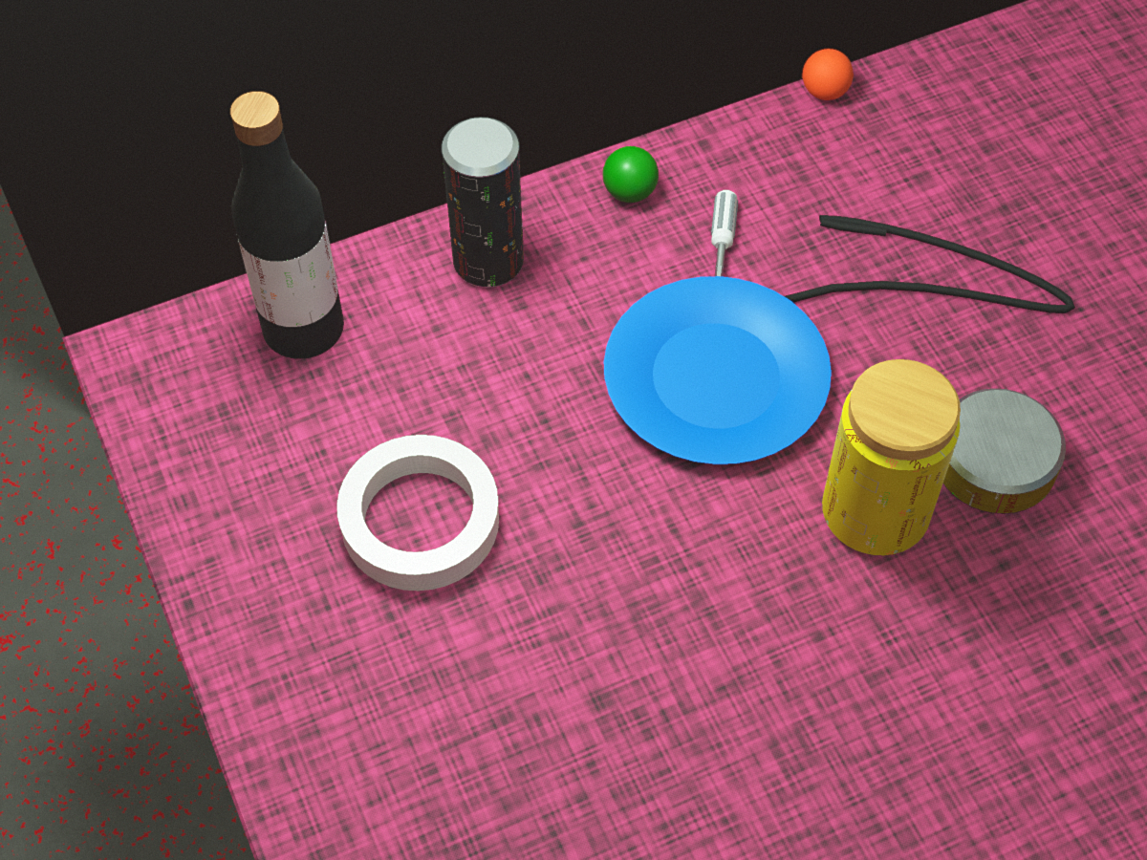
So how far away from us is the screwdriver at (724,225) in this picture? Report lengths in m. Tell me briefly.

It's 1.35 metres away.

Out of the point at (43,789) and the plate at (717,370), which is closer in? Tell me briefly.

I'd say the plate at (717,370).

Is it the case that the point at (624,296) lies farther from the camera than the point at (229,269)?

no

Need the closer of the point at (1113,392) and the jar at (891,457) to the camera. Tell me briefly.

The closer one is the jar at (891,457).

